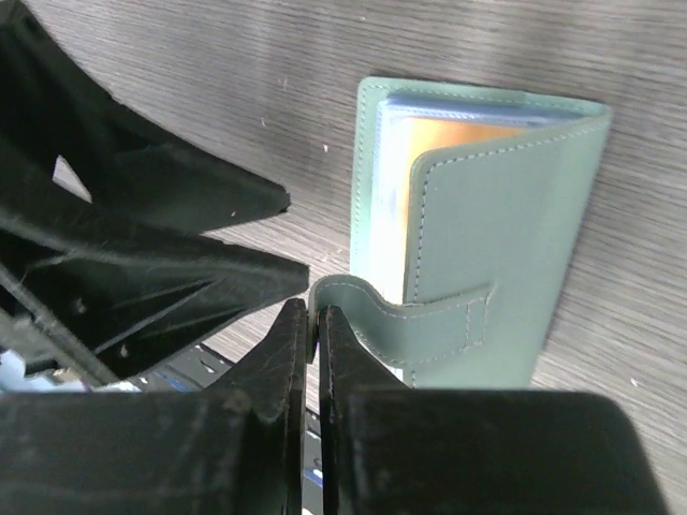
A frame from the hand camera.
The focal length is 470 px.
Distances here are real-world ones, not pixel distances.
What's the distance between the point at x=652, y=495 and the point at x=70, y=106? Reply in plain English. About 178 millimetres apart.
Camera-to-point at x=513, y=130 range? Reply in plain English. Its depth is about 153 millimetres.
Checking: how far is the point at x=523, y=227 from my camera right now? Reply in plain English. Maybe 144 millimetres.
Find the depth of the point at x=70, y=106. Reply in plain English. The point at x=70, y=106 sits about 152 millimetres away.
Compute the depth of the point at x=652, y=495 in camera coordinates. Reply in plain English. 31 millimetres from the camera.
